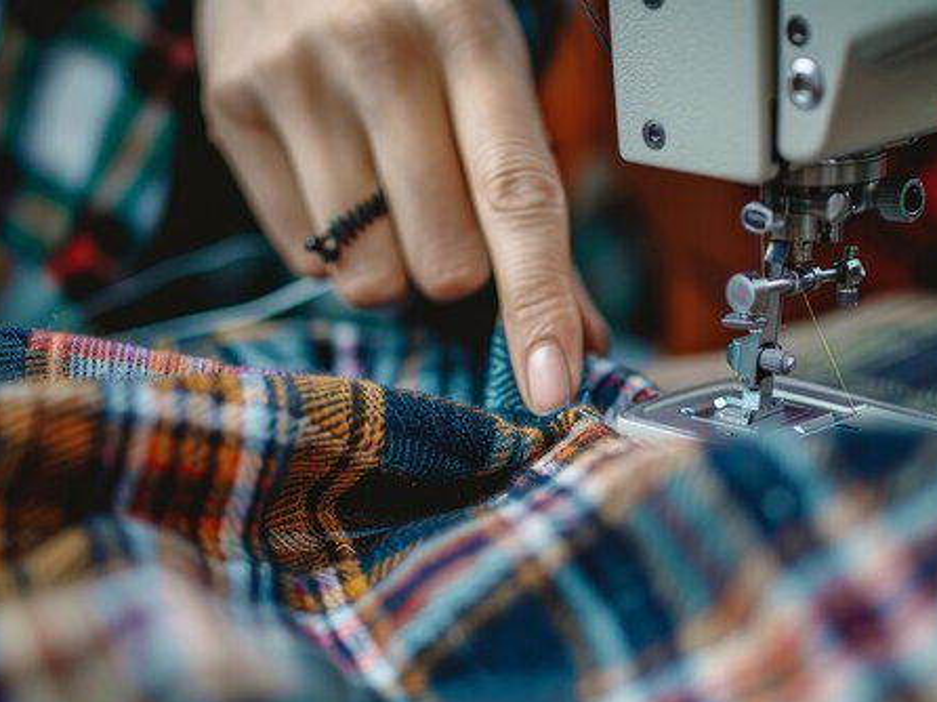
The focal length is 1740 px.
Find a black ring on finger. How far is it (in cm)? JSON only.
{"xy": [347, 228], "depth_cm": 35.5}
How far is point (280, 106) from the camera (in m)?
0.36
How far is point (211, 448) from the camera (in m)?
0.23
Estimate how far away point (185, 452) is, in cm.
23.1
